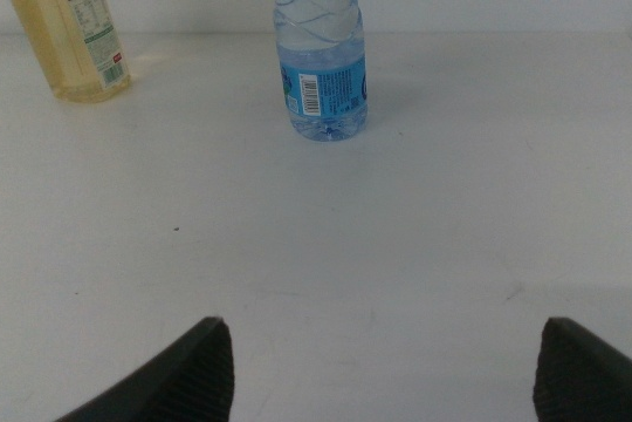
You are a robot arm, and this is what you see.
required end effector move to reach the bottle at pixel (317, 24) (mm) = left: 36, up: 64, forward: 286
